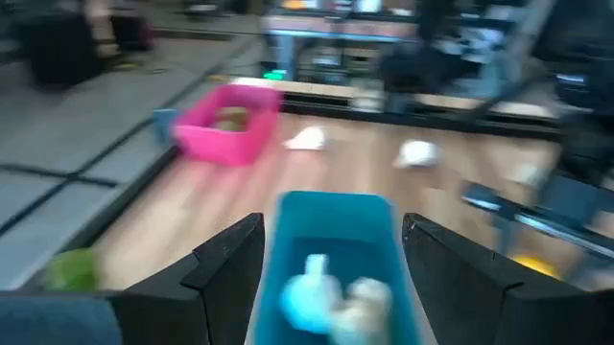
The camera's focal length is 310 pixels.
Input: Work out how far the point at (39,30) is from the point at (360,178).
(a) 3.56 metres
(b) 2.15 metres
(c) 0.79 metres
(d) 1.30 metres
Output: a
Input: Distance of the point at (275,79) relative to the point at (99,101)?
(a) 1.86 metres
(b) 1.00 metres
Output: a
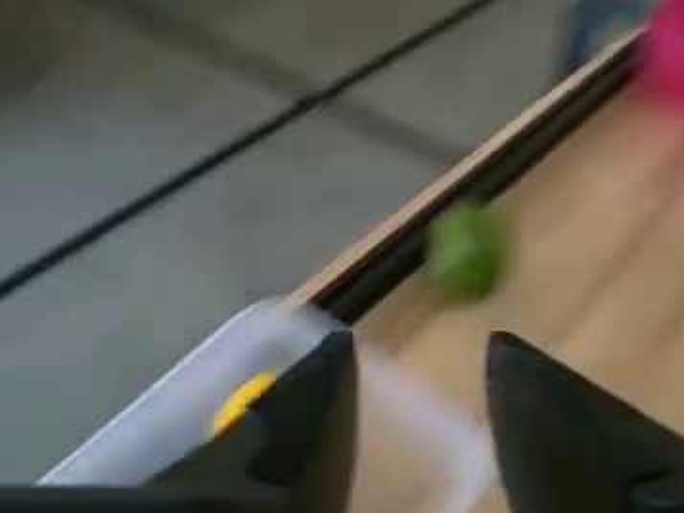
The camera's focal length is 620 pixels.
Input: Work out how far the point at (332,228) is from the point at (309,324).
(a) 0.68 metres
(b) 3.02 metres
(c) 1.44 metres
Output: c
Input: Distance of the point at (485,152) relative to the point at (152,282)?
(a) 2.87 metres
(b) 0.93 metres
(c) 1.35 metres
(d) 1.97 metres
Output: c
